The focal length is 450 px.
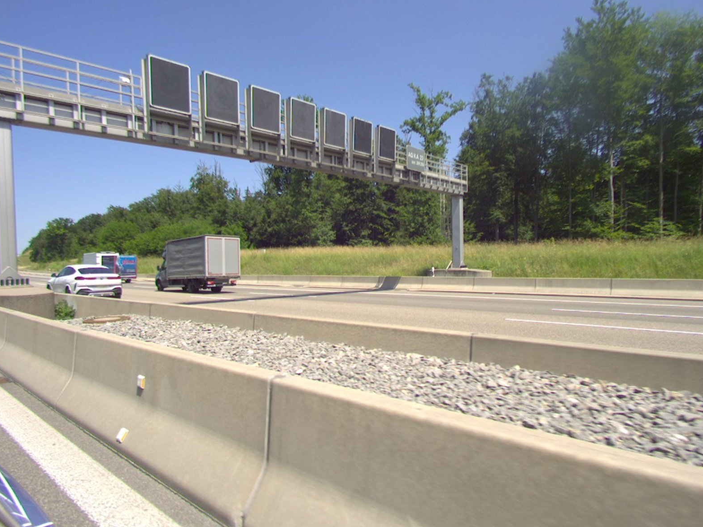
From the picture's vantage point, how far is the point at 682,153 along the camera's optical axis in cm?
5052

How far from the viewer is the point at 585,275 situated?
83.0ft

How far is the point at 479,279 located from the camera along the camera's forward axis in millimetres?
25060

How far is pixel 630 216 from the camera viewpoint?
51.1m

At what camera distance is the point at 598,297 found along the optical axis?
20.1 metres

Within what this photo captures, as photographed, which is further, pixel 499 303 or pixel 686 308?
pixel 499 303

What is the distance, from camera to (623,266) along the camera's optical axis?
25.0 metres

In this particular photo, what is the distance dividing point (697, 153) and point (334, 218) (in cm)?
5228

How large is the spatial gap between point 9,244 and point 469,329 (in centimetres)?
1232

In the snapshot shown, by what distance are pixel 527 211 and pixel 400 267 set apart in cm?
3359

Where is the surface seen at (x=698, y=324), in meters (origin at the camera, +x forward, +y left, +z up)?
(10.46, -8.28, -1.42)

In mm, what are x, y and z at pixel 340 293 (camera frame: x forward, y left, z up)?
(26225, 653, -1747)

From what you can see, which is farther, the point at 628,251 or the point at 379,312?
the point at 628,251

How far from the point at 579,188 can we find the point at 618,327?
47.6 metres

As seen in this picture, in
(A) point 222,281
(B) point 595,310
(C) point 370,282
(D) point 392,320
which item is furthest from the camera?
(C) point 370,282

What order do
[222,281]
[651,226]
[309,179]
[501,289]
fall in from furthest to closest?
1. [309,179]
2. [651,226]
3. [222,281]
4. [501,289]

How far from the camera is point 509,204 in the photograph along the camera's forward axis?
2471 inches

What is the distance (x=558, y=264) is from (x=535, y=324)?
719 inches

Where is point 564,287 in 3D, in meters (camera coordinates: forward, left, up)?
(21.90, -10.56, -1.17)

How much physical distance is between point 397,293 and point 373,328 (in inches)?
619

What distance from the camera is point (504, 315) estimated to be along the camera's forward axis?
1320 cm

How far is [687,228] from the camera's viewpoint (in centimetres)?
5032
